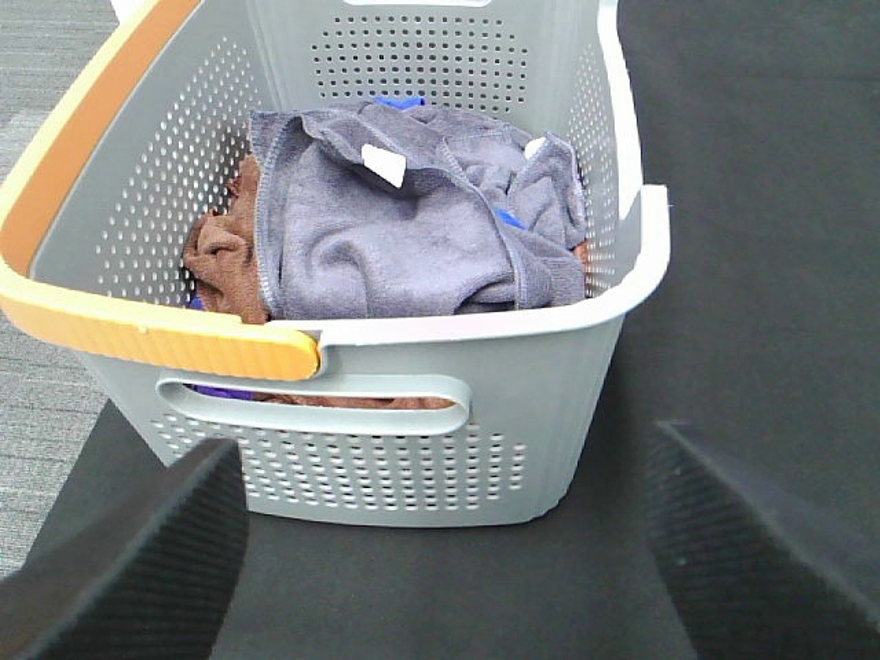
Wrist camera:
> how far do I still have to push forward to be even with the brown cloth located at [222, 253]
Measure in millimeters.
Still 291 mm.
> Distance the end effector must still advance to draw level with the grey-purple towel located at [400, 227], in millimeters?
That'd be 314 mm.
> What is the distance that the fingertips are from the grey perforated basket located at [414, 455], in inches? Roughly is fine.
Something like 7 in.
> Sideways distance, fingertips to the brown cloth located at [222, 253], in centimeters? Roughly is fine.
Close to 12 cm left.
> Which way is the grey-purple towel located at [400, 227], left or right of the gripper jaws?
Left, judging by the image.
